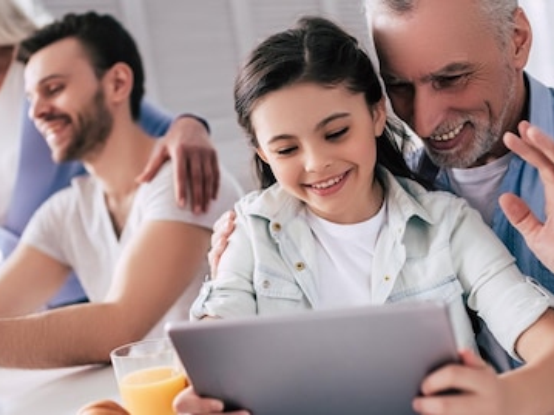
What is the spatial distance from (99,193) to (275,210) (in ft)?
3.33

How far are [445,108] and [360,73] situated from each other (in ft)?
0.62

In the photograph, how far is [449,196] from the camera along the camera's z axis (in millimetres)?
1217

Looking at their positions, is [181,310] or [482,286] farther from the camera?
[181,310]

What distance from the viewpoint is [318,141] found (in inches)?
44.2

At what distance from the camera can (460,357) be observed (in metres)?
0.84

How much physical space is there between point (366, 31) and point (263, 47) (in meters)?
0.25

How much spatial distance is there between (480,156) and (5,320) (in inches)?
36.1

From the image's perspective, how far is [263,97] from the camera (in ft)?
3.77

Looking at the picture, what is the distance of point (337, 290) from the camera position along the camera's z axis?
3.98ft

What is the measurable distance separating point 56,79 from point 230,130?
561 millimetres

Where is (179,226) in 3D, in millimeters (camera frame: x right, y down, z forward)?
(-221, 42, 1890)

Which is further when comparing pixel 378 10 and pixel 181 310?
pixel 181 310

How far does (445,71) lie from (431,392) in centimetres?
59

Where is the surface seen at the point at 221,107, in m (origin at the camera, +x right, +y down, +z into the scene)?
(-0.17, -0.31, 2.56)

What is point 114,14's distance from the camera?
249cm

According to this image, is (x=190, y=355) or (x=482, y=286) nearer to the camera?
(x=190, y=355)

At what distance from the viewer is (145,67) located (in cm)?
248

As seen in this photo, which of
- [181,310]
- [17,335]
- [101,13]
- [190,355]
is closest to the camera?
[190,355]

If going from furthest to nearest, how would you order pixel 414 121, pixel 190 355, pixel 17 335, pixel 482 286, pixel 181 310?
pixel 181 310 > pixel 17 335 > pixel 414 121 > pixel 482 286 > pixel 190 355

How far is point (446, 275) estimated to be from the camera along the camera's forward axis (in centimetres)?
114

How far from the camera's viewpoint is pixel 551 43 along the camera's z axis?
3.92 m

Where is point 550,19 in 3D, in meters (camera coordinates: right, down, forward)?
(1.24, -0.86, 3.94)
